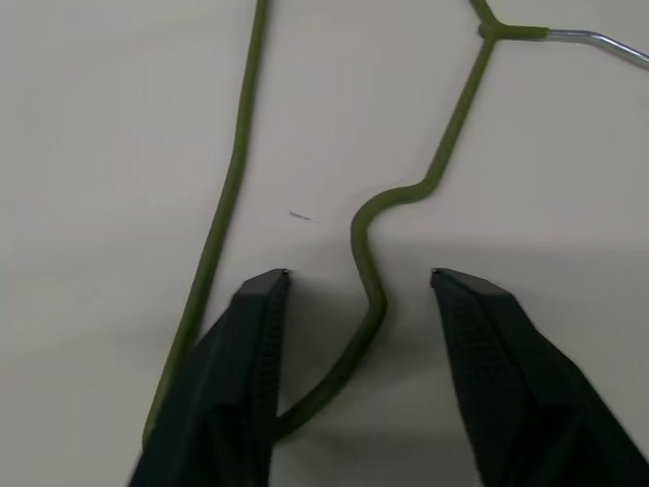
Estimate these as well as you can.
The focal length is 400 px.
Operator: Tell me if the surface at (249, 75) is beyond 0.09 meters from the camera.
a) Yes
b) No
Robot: a
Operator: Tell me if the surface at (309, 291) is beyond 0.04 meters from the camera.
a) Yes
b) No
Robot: a
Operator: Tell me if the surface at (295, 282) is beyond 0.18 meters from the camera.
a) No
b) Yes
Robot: a
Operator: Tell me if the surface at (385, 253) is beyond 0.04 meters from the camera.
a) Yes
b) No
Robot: a
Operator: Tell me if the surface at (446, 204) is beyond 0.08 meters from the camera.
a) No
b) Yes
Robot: b
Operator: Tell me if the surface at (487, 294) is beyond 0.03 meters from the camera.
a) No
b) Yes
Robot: b
